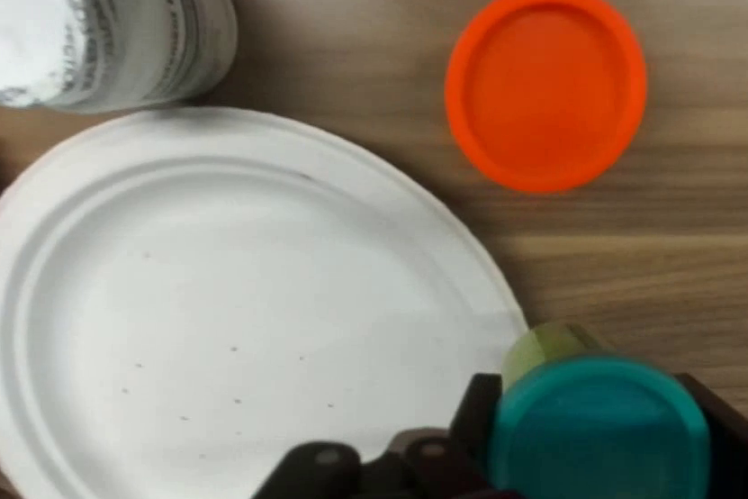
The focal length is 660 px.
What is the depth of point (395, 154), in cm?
23.1
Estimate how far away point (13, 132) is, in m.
0.23
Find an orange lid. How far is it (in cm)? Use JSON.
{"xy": [547, 89], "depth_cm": 17.1}
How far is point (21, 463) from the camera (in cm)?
26.7
